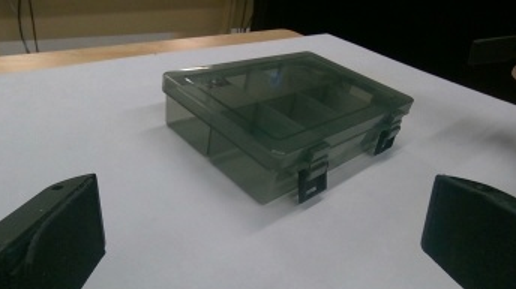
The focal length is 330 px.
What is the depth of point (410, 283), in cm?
19.5
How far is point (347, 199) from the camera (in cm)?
24.9
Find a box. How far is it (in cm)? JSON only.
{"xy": [279, 116], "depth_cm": 24.3}
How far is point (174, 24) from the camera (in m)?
1.68
